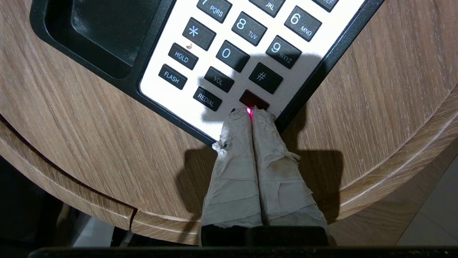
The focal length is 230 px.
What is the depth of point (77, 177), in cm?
17.9
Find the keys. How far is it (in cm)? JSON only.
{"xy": [232, 53], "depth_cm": 11.5}
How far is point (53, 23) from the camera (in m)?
0.125
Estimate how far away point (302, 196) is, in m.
0.078
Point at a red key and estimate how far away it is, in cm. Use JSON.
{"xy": [255, 99], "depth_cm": 12.2}
